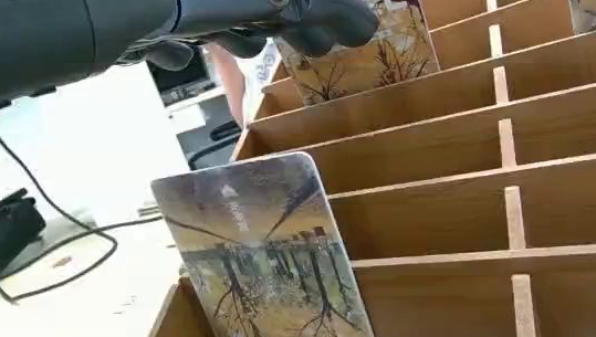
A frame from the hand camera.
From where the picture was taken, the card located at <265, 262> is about 0.124 meters away.
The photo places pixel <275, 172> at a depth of 0.112 meters.
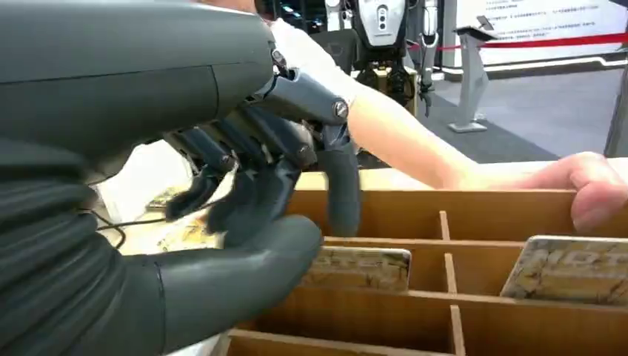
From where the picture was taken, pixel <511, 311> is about 0.122 meters away.
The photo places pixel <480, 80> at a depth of 2.413 meters.
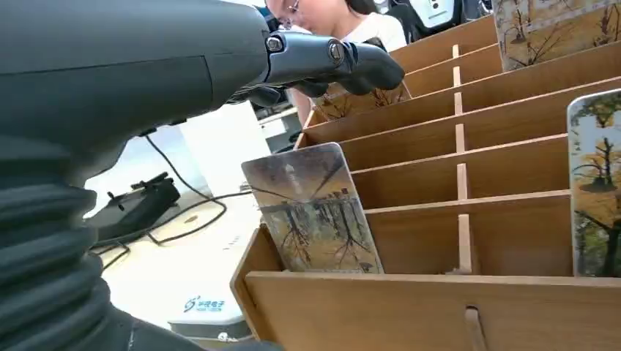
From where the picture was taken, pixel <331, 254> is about 0.141 meters away.
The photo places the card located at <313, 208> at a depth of 0.135 meters.
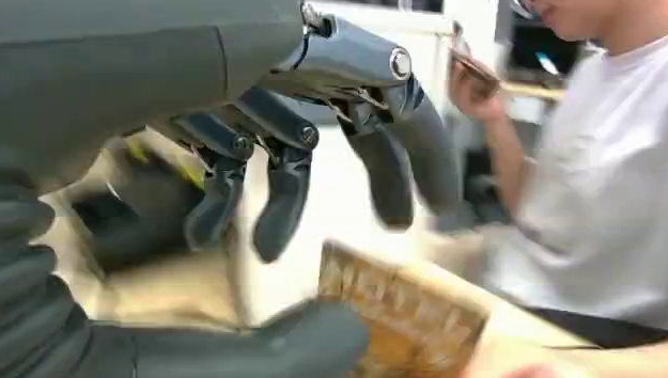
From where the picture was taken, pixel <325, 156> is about 0.327 meters away.
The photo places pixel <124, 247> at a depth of 0.447 meters.
